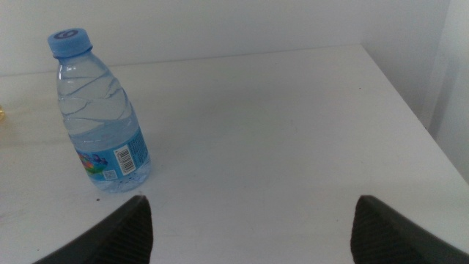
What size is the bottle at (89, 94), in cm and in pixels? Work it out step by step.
Real span: about 16.5 cm
Endpoints: (63, 31), (128, 190)
Span in pixels = sqrt((128 - 63)^2 + (190 - 31)^2) = 172 px
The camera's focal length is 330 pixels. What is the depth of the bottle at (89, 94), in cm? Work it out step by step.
Depth = focal length * real span / span in pixels = 330 * 16.5 / 172 = 31.7 cm
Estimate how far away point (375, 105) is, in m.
0.444
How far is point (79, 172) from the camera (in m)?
0.388
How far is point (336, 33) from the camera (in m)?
0.601
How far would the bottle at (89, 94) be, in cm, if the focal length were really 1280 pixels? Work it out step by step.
Depth = focal length * real span / span in pixels = 1280 * 16.5 / 172 = 122.8 cm
